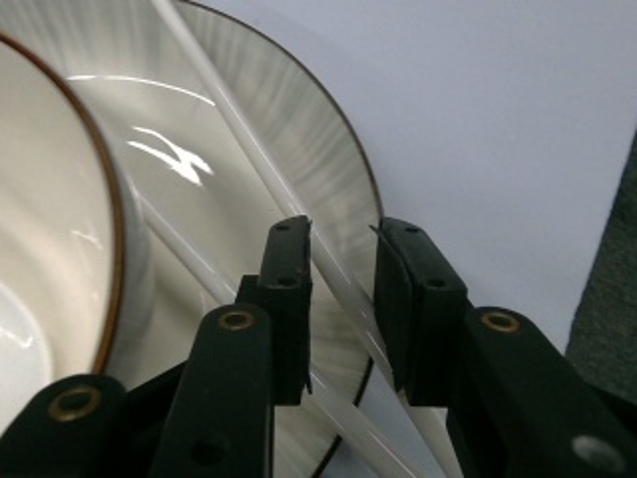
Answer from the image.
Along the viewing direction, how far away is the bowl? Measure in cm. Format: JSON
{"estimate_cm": 12.1}
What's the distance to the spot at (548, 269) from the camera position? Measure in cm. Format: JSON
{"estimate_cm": 15.9}
